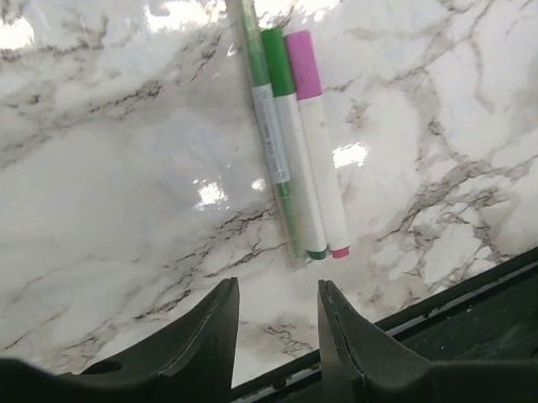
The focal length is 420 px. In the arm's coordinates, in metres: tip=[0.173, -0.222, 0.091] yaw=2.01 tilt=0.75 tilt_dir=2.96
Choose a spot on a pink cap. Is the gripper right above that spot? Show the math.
Pink cap: at (303, 64)
Going straight down, the gripper lands at: (212, 237)
Offset right in the picture ≈ 0.046 m
Offset up in the picture ≈ 0.083 m
Picture right, in the arm's axes = (cos(yaw), sin(yaw)) = (cos(2.01), sin(2.01)) = (-0.425, 0.905)
Picture up, in the arm's axes = (-sin(yaw), cos(yaw)) = (-0.905, -0.425)
Move = offset right × picture right + offset up × picture up = 0.046 × (-0.425, 0.905) + 0.083 × (-0.905, -0.425) = (-0.095, 0.006) m
Target = tip + move = (0.173, -0.222) + (-0.095, 0.006) = (0.078, -0.216) m
Length of the move = √((-0.095)² + 0.006²) = 0.095 m
Lined up (within 0.02 m)? 0.095 ≥ 0.02, so no
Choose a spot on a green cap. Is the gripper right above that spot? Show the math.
Green cap: at (277, 62)
Going straight down, the gripper lands at: (212, 237)
Offset right in the picture ≈ 0.032 m
Offset up in the picture ≈ 0.084 m
Picture right, in the arm's axes = (cos(yaw), sin(yaw)) = (cos(2.01), sin(2.01)) = (-0.425, 0.905)
Picture up, in the arm's axes = (-sin(yaw), cos(yaw)) = (-0.905, -0.425)
Move = offset right × picture right + offset up × picture up = 0.032 × (-0.425, 0.905) + 0.084 × (-0.905, -0.425) = (-0.090, -0.007) m
Target = tip + move = (0.173, -0.222) + (-0.090, -0.007) = (0.083, -0.229) m
Length of the move = √((-0.090)² + (-0.007)²) = 0.090 m
Lined up (within 0.02 m)? 0.090 ≥ 0.02, so no
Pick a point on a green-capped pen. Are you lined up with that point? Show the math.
Green-capped pen: at (296, 180)
Going straight down, the gripper lands at: (212, 237)
Offset right in the picture ≈ 0.045 m
Offset up in the picture ≈ 0.027 m
Picture right, in the arm's axes = (cos(yaw), sin(yaw)) = (cos(2.01), sin(2.01)) = (-0.425, 0.905)
Picture up, in the arm's axes = (-sin(yaw), cos(yaw)) = (-0.905, -0.425)
Move = offset right × picture right + offset up × picture up = 0.045 × (-0.425, 0.905) + 0.027 × (-0.905, -0.425) = (-0.044, 0.029) m
Target = tip + move = (0.173, -0.222) + (-0.044, 0.029) = (0.129, -0.193) m
Length of the move = √((-0.044)² + 0.029²) = 0.053 m
Lined up (within 0.02 m)? 0.053 ≥ 0.02, so no
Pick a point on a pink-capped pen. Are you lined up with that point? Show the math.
Pink-capped pen: at (321, 165)
Going straight down, the gripper lands at: (212, 237)
Offset right in the picture ≈ 0.057 m
Offset up in the picture ≈ 0.034 m
Picture right, in the arm's axes = (cos(yaw), sin(yaw)) = (cos(2.01), sin(2.01)) = (-0.425, 0.905)
Picture up, in the arm's axes = (-sin(yaw), cos(yaw)) = (-0.905, -0.425)
Move = offset right × picture right + offset up × picture up = 0.057 × (-0.425, 0.905) + 0.034 × (-0.905, -0.425) = (-0.055, 0.037) m
Target = tip + move = (0.173, -0.222) + (-0.055, 0.037) = (0.118, -0.185) m
Length of the move = √((-0.055)² + 0.037²) = 0.066 m
Lined up (within 0.02 m)? 0.066 ≥ 0.02, so no
